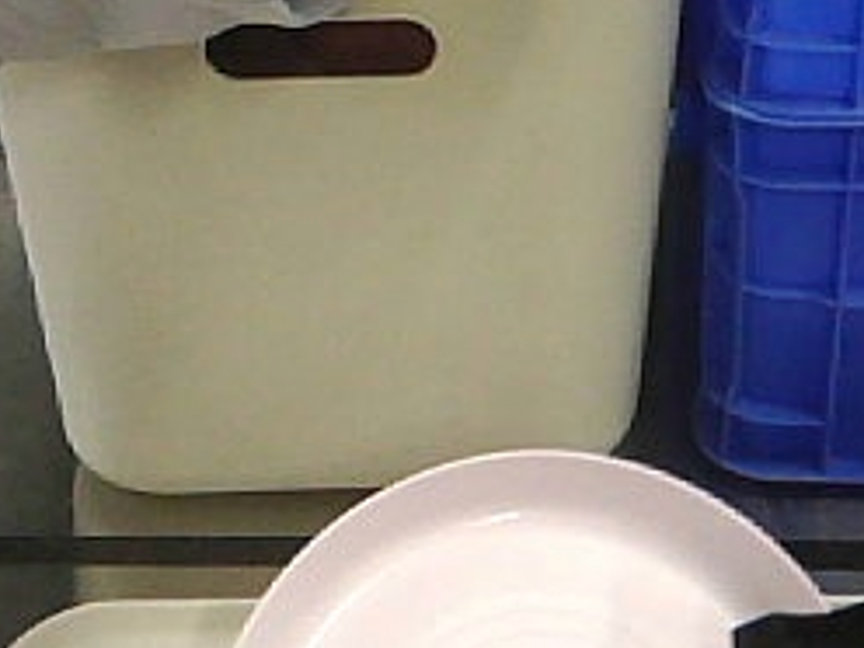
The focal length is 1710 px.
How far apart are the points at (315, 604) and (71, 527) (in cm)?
20.5
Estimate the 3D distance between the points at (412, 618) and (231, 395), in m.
0.17
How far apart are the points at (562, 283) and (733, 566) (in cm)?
14.4
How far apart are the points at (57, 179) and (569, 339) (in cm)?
19.2
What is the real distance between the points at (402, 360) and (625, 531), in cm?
14.6
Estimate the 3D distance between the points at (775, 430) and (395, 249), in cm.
16.9
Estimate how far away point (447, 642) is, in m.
0.49
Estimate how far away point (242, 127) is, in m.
0.58
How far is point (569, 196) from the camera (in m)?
0.60
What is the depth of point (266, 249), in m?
0.61
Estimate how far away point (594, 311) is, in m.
0.63
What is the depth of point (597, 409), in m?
0.65
